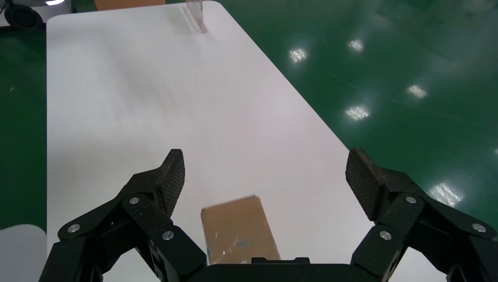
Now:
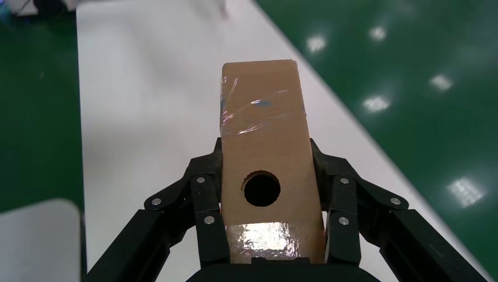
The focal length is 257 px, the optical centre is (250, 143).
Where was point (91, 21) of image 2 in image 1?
[63, 35]
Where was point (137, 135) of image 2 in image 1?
[108, 154]
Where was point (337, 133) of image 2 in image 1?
[317, 146]
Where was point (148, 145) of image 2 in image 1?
[121, 165]
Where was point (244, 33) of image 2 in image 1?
[222, 46]
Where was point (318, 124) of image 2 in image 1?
[298, 138]
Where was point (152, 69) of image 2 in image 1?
[127, 84]
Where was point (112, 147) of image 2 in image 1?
[81, 168]
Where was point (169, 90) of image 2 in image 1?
[144, 106]
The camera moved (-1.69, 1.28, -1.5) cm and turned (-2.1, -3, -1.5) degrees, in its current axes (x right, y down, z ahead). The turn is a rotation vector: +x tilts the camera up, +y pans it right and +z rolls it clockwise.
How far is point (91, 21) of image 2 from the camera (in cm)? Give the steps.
In image 1: (63, 35)
Lens distortion: small
Corrected for the turn = (63, 35) rotated by (2.1, 3, 1.5) degrees = (83, 23)
Parallax in x = 83 - 91 = -8 px, too small to triangulate
Depth ≈ 74.3 cm
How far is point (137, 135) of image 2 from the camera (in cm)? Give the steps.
In image 1: (108, 154)
Lens distortion: small
Corrected for the turn = (108, 154) rotated by (2.1, 3, 1.5) degrees = (125, 141)
Parallax in x = 125 - 137 = -12 px
Pixels from centre = 125 - 250 = -125 px
Depth = (focal length * move right - pixels from centre * move ahead) / parallax = (257 * (-1.69) - (-125) * (-1.5)) / (-12) = (-434.33 - 187.5) / (-12) = -621.83 / (-12) = 51.8 cm
